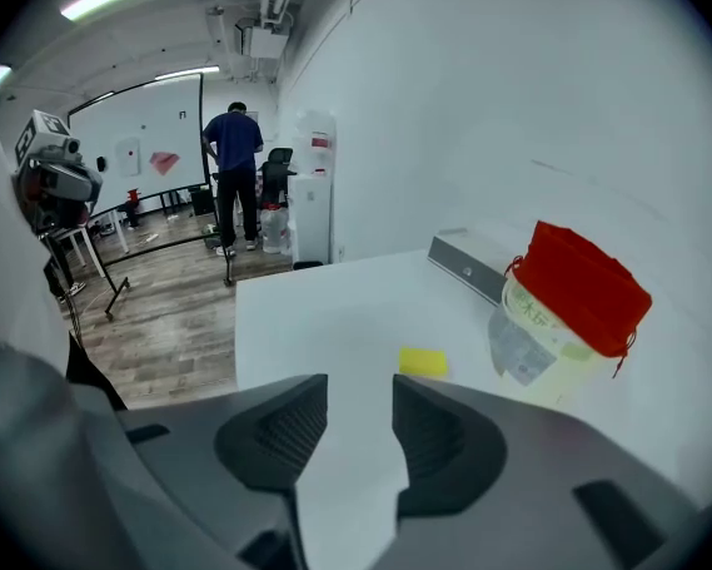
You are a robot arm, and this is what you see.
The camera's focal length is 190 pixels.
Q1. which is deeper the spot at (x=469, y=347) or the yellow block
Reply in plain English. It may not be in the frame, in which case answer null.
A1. Seen from the camera, of the spot at (x=469, y=347) and the yellow block the further one is the spot at (x=469, y=347).

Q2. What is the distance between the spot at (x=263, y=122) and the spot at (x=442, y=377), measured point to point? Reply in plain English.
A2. The distance from the spot at (x=263, y=122) to the spot at (x=442, y=377) is 506.7 centimeters.

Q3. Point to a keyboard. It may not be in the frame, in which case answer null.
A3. null

